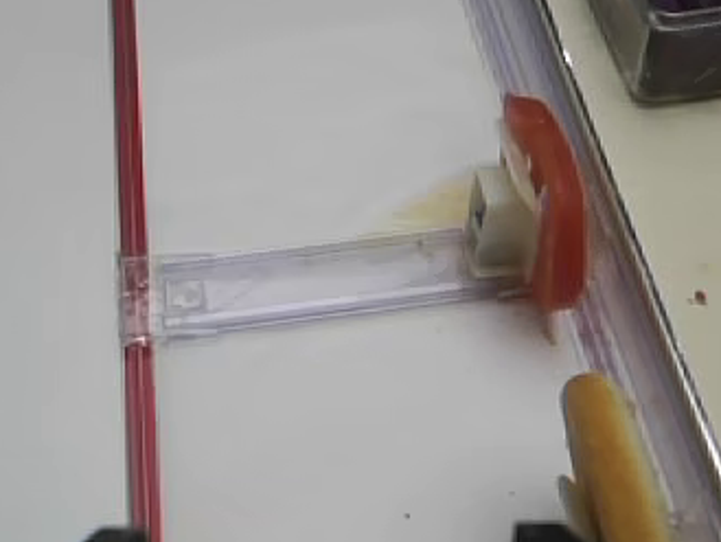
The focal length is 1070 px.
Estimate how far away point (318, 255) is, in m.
0.420
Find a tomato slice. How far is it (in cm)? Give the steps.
Location: (564, 249)
Endpoints: (536, 100), (567, 308)
Apparent size = √((567 − 536)² + (308 − 100)²) = 210 px
Actual size ≈ 7.6 cm
Depth = focal length × actual size ÷ apparent size = 1070 × 7.6 ÷ 210 = 38.7 cm
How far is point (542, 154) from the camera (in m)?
0.368
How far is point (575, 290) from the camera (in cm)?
36.8
